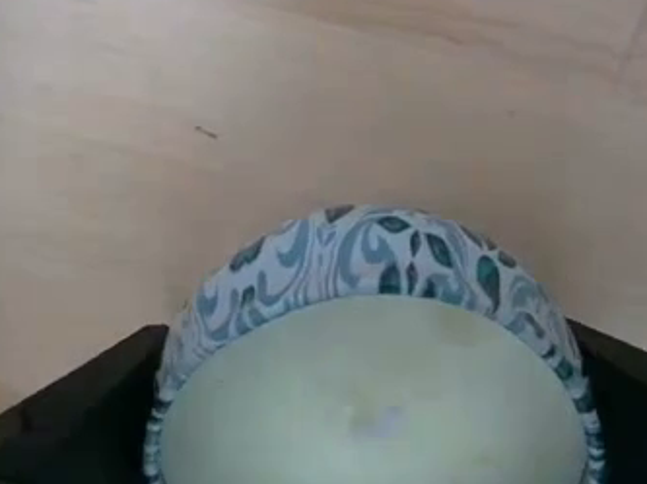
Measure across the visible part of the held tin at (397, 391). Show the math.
Physical size ≈ 5.6 cm
Opposite edges: (156, 391), (589, 391)
Size in pixels = 589 - 156 = 433 px
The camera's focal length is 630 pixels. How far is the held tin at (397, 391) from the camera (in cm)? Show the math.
Distance = focal length * physical size / size in pixels = 630 * 5.6 / 433 = 8.1 cm
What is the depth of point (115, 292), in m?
0.114
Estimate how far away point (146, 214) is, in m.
0.108
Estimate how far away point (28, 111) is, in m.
0.103
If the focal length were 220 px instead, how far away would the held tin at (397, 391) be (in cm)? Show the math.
Distance = focal length * physical size / size in pixels = 220 * 5.6 / 433 = 2.8 cm
